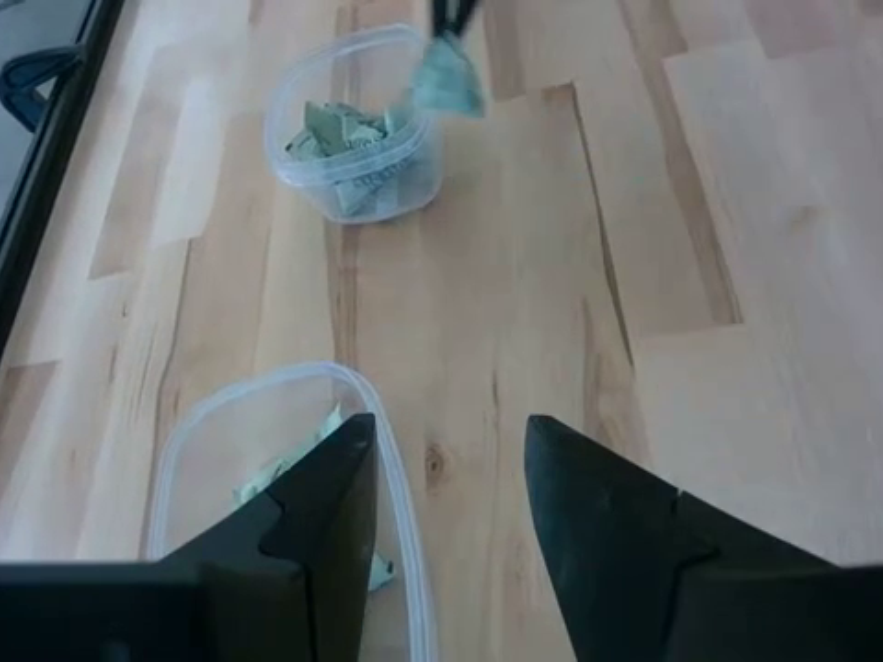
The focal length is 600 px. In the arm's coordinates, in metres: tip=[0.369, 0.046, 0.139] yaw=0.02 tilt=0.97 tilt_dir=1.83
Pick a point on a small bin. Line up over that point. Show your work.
Small bin: at (354, 72)
Spot straight below the gripper: (547, 580)
Error right in the image ≈ -0.077 m
Error up in the image ≈ 0.304 m
Image right, in the arm's axes = (cos(yaw), sin(yaw)) = (cos(0.02), sin(0.02)) = (1.000, 0.020)
Image up, in the arm's axes = (-sin(yaw), cos(yaw)) = (-0.020, 1.000)
Move = error right × image right + error up × image up = -0.077 × (1.000, 0.020) + 0.304 × (-0.020, 1.000) = (-0.083, 0.302) m
Target = tip + move = (0.369, 0.046) + (-0.083, 0.302) = (0.286, 0.348) m
Length of the move = √((-0.083)² + 0.302²) = 0.313 m
Lined up before the move (within 0.02 m)? 0.313 ≥ 0.02, so no
